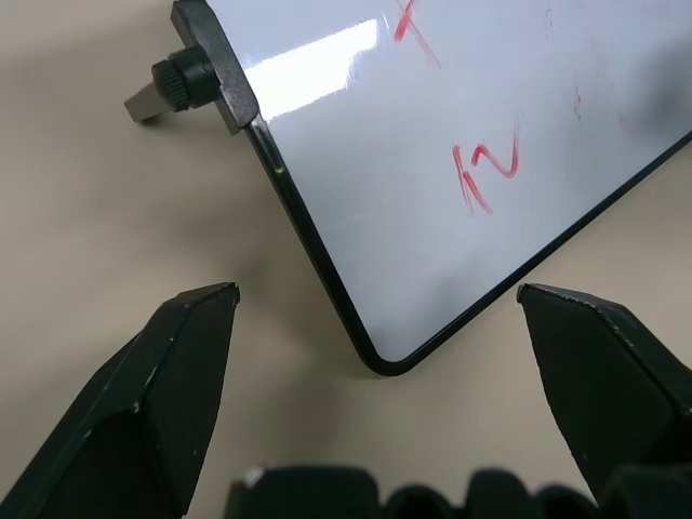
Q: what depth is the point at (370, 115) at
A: 0.114 metres.
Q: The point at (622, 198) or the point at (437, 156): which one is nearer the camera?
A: The point at (437, 156).
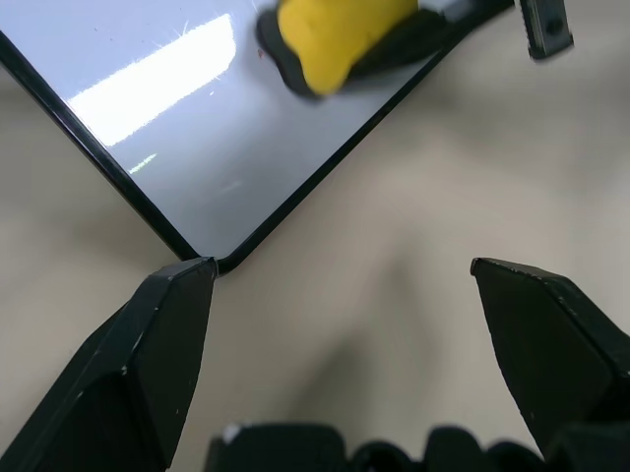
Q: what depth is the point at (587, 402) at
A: 0.063 metres.
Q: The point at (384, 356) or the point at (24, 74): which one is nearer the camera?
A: The point at (24, 74).
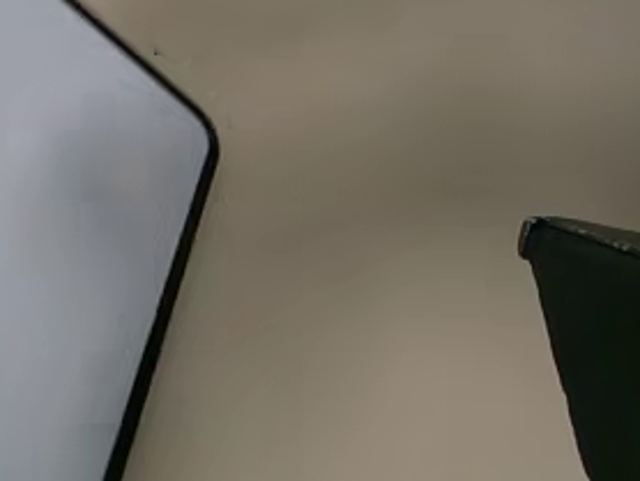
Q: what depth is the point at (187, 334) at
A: 0.237 metres.
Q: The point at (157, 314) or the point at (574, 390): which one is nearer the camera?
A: The point at (574, 390).
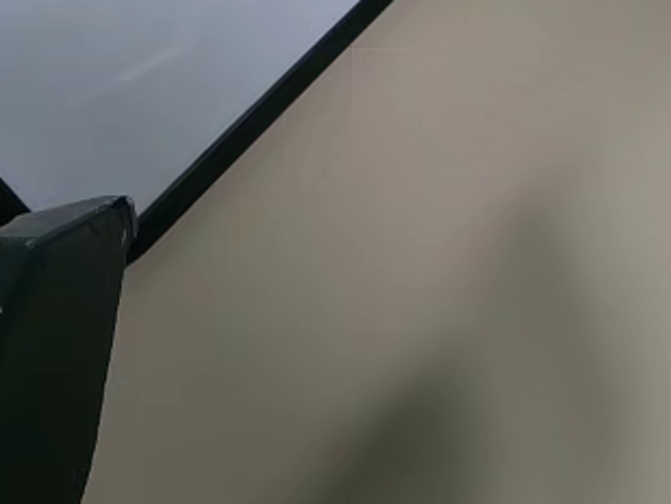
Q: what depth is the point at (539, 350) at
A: 0.136 metres.
